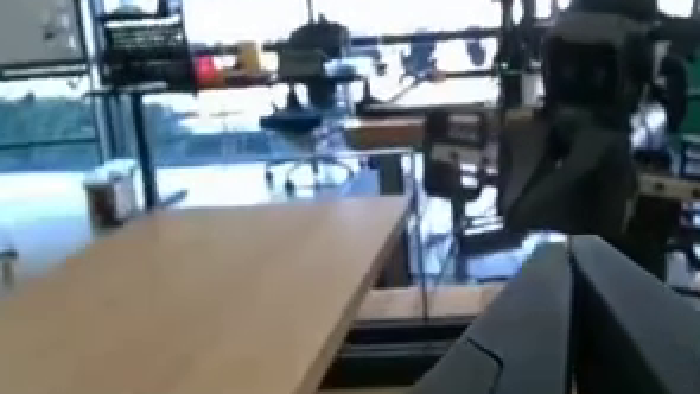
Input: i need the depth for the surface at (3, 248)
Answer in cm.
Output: 401.9 cm
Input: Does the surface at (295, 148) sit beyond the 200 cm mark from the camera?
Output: Yes
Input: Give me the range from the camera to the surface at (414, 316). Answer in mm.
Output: 665 mm
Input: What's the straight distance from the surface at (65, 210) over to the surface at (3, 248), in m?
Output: 0.322 m
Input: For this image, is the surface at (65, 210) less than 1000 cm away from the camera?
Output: Yes
